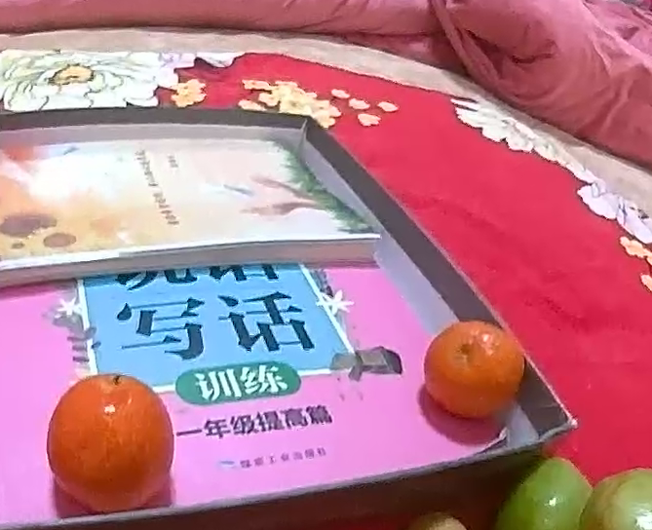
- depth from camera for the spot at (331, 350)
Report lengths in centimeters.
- Approximately 26.6 cm
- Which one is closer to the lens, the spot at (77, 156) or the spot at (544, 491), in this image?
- The spot at (544, 491)
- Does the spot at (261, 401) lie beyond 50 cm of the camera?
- No
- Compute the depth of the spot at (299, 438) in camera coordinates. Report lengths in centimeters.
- Approximately 21.7 cm
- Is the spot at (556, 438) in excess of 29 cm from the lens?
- No
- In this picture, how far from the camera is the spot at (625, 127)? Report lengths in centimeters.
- Approximately 74.7 cm
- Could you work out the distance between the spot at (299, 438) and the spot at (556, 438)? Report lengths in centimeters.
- Approximately 10.1 cm
